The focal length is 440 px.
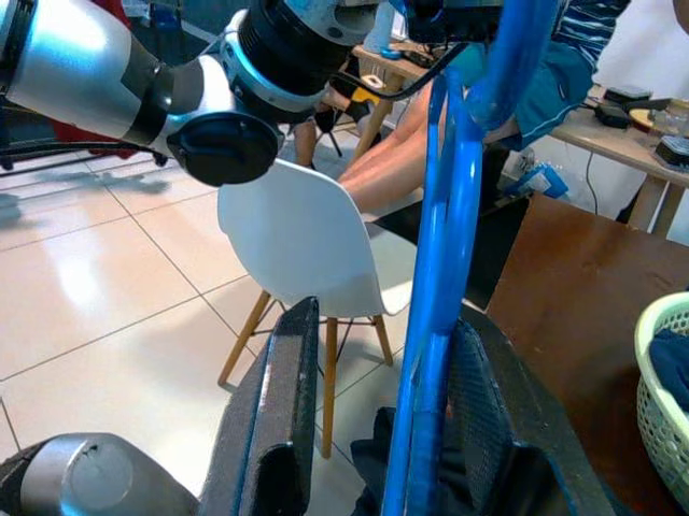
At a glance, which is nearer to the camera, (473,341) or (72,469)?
(473,341)

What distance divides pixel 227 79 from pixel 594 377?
18.28 inches

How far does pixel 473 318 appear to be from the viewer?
3.62 inches

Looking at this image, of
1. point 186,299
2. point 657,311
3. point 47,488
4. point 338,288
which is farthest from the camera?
point 186,299

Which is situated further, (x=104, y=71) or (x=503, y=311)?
(x=503, y=311)

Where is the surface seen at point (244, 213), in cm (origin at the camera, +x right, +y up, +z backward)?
(-19.5, 7.6, -84.3)

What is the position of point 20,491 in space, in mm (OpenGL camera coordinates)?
(-239, -176, -322)

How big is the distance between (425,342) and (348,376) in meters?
1.147

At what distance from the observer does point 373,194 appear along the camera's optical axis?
105.9 cm

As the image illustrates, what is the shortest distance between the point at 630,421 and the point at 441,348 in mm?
448

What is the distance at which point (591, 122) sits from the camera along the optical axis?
1243 millimetres

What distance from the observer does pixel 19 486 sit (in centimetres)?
32.4

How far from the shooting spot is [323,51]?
245 mm

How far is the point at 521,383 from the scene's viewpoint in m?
0.075

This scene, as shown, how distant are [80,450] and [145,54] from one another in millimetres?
300

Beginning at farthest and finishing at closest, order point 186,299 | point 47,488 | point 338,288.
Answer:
point 186,299
point 338,288
point 47,488

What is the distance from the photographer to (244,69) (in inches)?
9.85

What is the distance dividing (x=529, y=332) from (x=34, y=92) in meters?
0.512

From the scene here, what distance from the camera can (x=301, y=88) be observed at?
262 millimetres

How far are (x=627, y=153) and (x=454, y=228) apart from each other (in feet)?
3.768

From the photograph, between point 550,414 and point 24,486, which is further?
point 24,486

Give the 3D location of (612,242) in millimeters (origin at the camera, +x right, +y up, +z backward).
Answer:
(434, 17, -711)

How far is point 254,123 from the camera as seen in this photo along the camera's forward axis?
0.878ft
